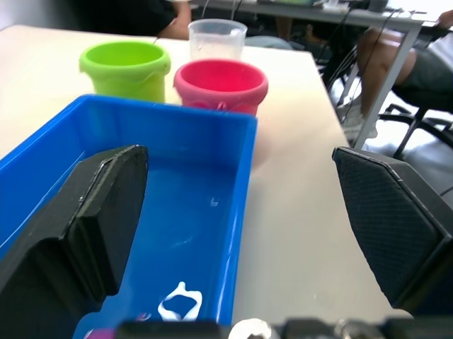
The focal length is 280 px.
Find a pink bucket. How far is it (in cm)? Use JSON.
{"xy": [216, 84], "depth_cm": 37.5}
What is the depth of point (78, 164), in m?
0.070
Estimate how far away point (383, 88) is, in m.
1.186
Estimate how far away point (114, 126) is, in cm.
30.5
